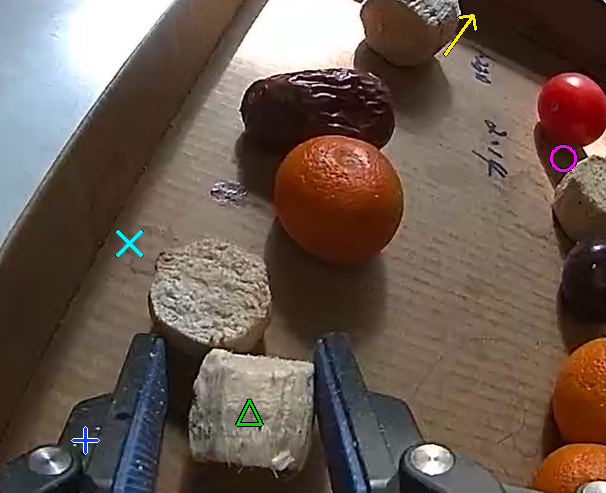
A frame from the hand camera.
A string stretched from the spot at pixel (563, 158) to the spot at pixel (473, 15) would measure 8.3 cm.
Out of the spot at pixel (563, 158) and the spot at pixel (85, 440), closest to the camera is the spot at pixel (85, 440).
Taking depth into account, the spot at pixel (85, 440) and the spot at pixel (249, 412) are 3.5 cm apart.
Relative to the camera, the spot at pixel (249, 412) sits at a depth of 11.0 cm.
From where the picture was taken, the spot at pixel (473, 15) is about 24.5 cm away.
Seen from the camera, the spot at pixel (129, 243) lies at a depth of 14.3 cm.
